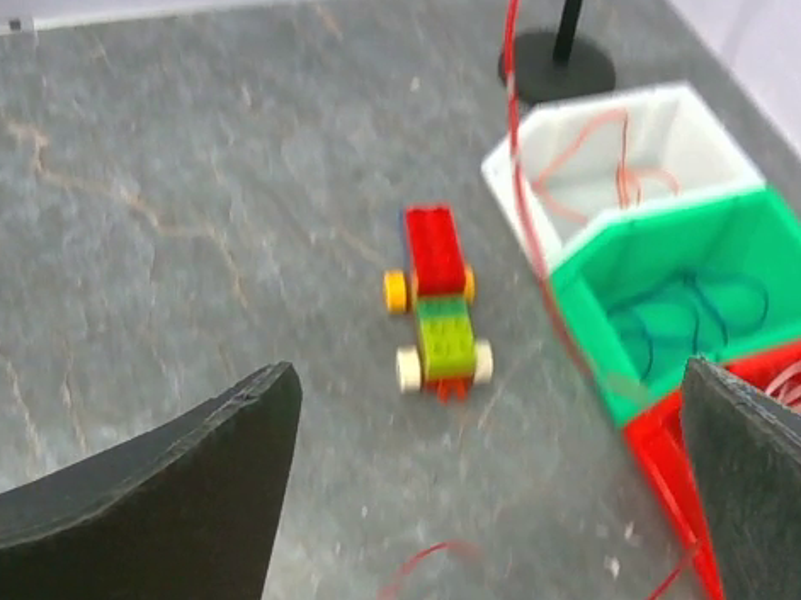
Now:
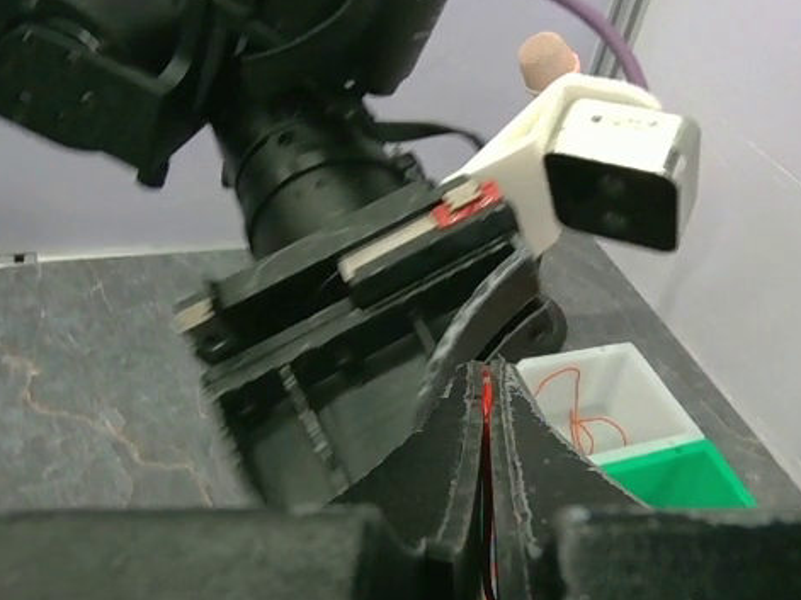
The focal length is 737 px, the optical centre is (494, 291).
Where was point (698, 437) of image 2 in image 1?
[757, 183]
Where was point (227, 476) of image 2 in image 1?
[250, 238]
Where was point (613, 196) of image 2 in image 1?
moved
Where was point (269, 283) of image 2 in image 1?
moved
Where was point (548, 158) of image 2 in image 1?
moved
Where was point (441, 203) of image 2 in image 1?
moved
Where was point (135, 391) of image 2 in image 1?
[148, 158]
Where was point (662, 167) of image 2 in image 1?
moved
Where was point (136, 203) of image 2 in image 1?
out of view
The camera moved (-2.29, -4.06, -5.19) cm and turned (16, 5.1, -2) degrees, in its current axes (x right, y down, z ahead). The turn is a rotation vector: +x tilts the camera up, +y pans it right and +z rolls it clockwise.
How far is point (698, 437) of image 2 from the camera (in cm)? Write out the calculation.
Same point in image 1: (757, 183)
Lens distortion: small
Corrected for the turn = (757, 183) rotated by (-16, -5.1, 2) degrees = (685, 398)
Disparity in y = 398 − 437 = -39 px
Pixels from centre = 398 − 291 = 107 px
Depth = (focal length × move down − pixels from centre × move ahead) ÷ disparity = (737 × (-4.06) − 107 × (-5.19)) ÷ (-39) = (-2992.22 − (-555.33)) ÷ (-39) = -2436.89 ÷ (-39) = 62.5 cm
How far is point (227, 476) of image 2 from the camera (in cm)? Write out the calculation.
Same point in image 1: (250, 238)
Lens distortion: small
Corrected for the turn = (250, 238) rotated by (-16, -5.1, 2) degrees = (168, 438)
Disparity in x = 168 − 227 = -59 px
Pixels from centre = 168 − 494 = -326 px
Depth = (focal length × move right − pixels from centre × move ahead) ÷ disparity = (737 × (-2.29) − (-326) × (-5.19)) ÷ (-59) = (-1687.73 − 1691.94) ÷ (-59) = -3379.67 ÷ (-59) = 57.3 cm
